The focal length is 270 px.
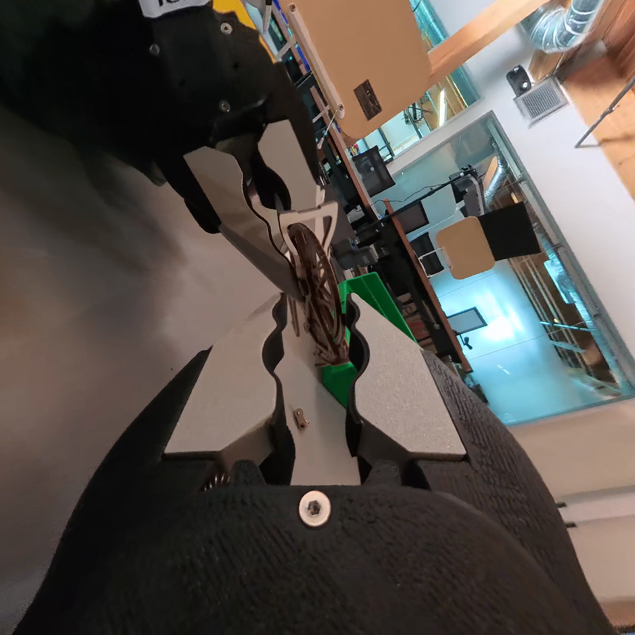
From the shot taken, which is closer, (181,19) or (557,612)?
(557,612)

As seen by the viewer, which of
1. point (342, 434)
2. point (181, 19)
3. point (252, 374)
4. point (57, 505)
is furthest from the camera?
point (342, 434)

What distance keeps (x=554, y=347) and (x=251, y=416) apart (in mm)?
4313

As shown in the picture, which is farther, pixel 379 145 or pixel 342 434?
pixel 379 145

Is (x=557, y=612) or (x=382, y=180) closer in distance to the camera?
(x=557, y=612)

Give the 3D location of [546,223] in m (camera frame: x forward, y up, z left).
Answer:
(3.293, 1.128, -2.740)

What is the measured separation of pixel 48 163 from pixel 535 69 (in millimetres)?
4728

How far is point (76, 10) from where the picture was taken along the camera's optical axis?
0.467ft

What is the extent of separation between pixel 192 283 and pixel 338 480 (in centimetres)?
24.8

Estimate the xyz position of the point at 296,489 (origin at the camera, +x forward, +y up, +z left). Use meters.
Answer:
(0.053, -0.034, 0.004)

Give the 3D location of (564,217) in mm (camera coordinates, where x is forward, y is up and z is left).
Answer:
(3153, 1146, -2833)

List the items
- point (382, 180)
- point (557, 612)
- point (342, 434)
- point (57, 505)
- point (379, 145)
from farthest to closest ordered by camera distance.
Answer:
point (379, 145)
point (382, 180)
point (342, 434)
point (57, 505)
point (557, 612)

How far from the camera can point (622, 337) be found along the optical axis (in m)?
2.990

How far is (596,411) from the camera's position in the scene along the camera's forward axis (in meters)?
3.051

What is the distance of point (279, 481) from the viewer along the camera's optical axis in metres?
0.217

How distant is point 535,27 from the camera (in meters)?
2.483

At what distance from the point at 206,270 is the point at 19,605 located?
0.215 metres

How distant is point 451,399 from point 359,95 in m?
0.762

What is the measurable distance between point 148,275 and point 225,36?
0.149 m

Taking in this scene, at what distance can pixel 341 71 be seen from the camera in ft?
1.981

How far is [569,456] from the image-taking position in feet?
10.653

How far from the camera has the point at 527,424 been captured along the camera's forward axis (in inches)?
130.98

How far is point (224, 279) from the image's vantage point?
0.269 m
